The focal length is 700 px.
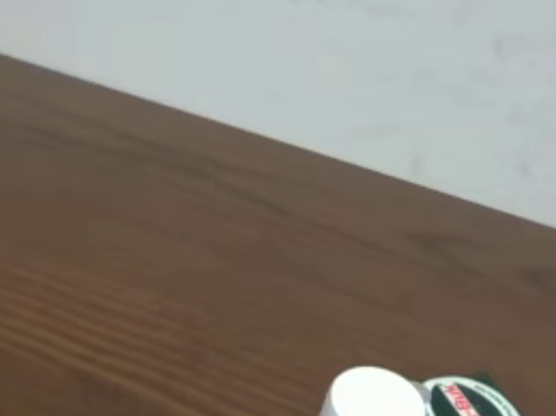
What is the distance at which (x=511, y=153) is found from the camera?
0.573 metres

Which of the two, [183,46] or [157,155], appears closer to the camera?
[157,155]

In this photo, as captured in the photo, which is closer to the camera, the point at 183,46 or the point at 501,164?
the point at 501,164

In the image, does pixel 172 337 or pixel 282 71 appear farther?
pixel 282 71

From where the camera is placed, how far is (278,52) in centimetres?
60.9

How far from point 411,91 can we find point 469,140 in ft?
0.210

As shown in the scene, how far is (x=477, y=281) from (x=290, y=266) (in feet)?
0.450

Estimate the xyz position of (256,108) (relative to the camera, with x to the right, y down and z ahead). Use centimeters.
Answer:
(-1.7, -8.7, 63.6)

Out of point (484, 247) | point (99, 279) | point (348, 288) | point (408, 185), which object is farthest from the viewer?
point (408, 185)

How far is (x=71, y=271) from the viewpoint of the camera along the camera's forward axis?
1.370 ft

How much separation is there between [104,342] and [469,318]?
22.7cm

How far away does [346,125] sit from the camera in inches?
24.16

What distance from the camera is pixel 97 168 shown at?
0.537 meters

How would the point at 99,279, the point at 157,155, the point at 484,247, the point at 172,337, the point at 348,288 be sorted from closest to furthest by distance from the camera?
the point at 172,337, the point at 99,279, the point at 348,288, the point at 484,247, the point at 157,155

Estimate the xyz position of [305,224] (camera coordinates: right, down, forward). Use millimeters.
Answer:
(22, 13, 517)

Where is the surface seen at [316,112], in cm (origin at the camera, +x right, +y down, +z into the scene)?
(3.5, -8.2, 61.8)

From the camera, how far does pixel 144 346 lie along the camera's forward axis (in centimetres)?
37.0

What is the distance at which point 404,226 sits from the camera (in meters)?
0.542

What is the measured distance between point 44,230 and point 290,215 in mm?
172

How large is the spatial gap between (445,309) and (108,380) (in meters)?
0.220

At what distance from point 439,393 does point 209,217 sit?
22.8cm

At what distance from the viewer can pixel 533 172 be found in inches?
22.59

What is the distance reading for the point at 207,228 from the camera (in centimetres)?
48.6
